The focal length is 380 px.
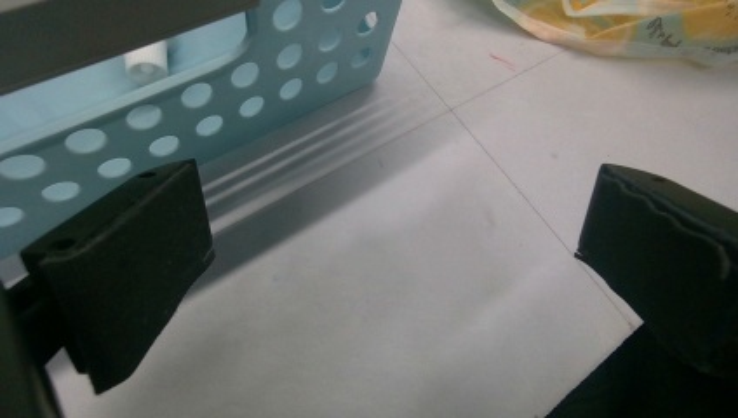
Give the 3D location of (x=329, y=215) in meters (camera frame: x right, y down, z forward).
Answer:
(-0.014, 0.002, 0.137)

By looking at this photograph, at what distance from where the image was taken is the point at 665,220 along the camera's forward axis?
63 millimetres

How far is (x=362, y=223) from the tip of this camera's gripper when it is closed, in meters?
0.032

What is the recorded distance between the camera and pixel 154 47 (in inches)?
5.30

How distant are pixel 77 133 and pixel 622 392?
0.592ft

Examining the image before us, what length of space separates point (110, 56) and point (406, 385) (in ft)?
0.370

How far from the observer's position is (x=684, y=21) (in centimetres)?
16.8

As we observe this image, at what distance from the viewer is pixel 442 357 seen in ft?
0.401

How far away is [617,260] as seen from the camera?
7.6 centimetres

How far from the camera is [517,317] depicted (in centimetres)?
13.1

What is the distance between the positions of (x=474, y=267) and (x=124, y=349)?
10.8cm

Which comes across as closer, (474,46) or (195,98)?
(195,98)

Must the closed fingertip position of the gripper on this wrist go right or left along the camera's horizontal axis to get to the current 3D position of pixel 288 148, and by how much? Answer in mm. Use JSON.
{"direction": "left", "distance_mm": 36}

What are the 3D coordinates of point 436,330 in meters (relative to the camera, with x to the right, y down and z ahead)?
(0.022, 0.040, 0.125)

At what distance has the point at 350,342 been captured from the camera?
0.121 m

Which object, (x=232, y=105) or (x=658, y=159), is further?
(x=658, y=159)

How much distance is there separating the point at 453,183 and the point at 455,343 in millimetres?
60

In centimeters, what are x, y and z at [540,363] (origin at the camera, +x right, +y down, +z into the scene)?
(5.7, 5.1, 12.5)

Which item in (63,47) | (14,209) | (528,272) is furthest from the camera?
(528,272)

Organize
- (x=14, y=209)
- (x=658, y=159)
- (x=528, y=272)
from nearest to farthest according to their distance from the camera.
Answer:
(x=14, y=209), (x=528, y=272), (x=658, y=159)

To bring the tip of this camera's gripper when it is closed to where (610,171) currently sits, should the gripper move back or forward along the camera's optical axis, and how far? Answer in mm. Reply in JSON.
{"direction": "back", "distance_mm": 32}

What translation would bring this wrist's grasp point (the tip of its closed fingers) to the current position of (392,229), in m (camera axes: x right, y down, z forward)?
(0.004, 0.012, 0.030)

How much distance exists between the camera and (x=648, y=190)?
0.068m

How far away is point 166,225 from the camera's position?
0.233ft

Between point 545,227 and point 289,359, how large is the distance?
0.105m

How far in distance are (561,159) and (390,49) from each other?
0.294 feet
